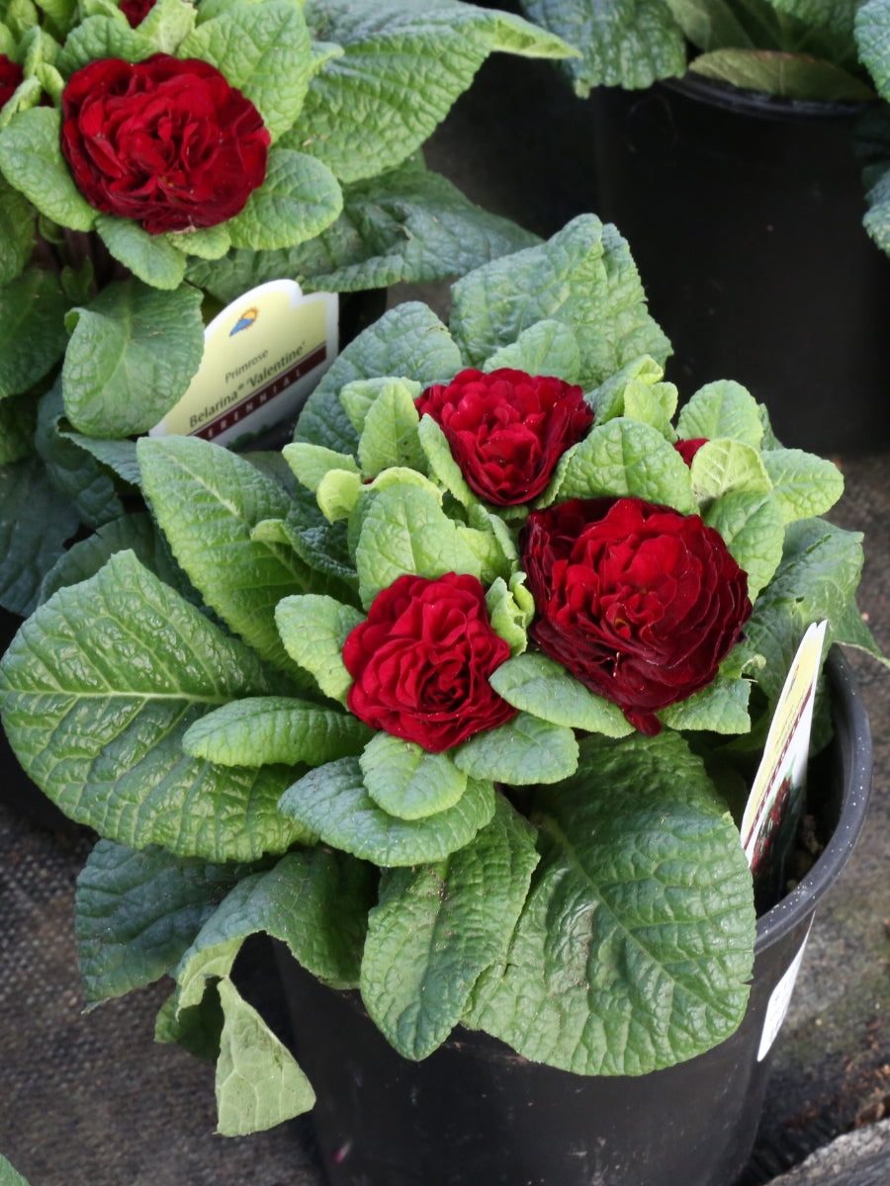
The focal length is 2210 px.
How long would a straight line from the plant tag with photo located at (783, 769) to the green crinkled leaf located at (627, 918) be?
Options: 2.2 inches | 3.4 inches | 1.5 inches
2.2 inches
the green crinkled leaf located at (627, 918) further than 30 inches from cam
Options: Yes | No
No
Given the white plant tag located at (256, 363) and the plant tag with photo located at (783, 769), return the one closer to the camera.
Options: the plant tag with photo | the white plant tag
the plant tag with photo
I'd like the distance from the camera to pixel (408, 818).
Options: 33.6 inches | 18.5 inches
18.5 inches
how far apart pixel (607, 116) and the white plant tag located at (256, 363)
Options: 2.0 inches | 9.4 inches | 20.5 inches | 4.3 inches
9.4 inches
